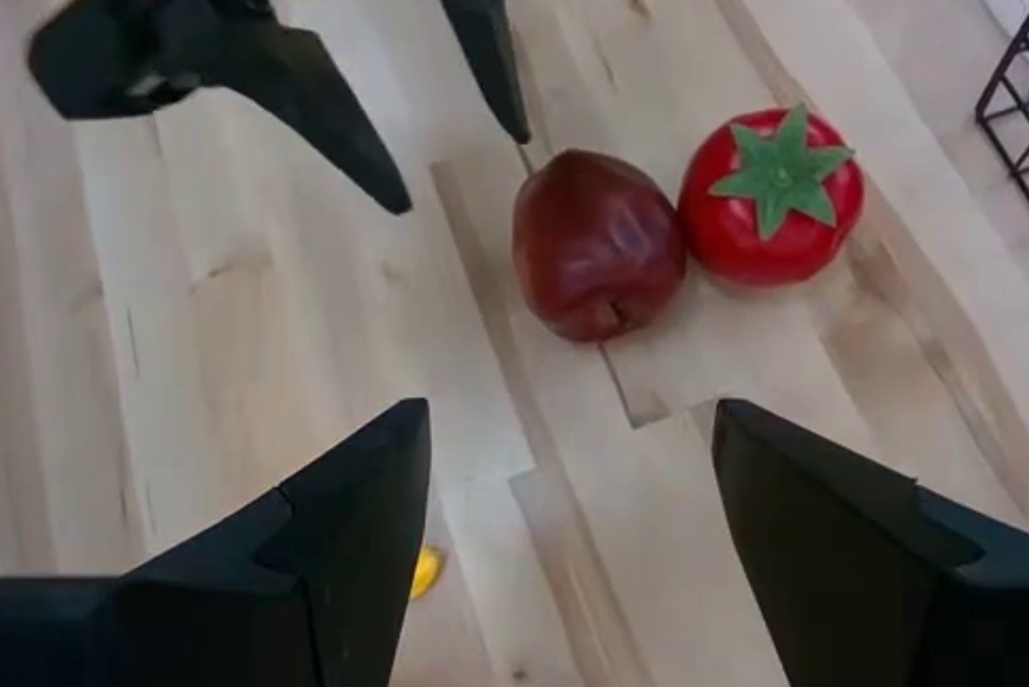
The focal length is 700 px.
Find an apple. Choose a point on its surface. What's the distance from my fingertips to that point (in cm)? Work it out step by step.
Where the fingertips would meet: at (592, 435), depth ~ 10.9 cm
Apple: at (600, 252), depth ~ 25.1 cm
Ahead = object depth - fingertip depth = 25.1 - 10.9 = 14.2 cm
Right of the fingertips ~ 1.7 cm
Down from the fingertips ~ -4.2 cm
Total distance = sqrt(ahead**2 + right**2 + down**2) = sqrt(14.2**2 + 1.7**2 + (-4.2)**2) = 14.9 cm
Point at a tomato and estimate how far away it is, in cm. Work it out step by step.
Location: (770, 203)
Edge pixels: (703, 265), (835, 132)
Apparent span = sqrt((835 - 703)**2 + (265 - 132)**2) = 187 px
Actual span ~ 6.7 cm
Depth = focal length * actual span / apparent span = 700 * 6.7 / 187 = 25.1 cm
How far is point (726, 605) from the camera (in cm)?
26.9
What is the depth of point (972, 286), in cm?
28.8
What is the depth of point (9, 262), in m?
0.361
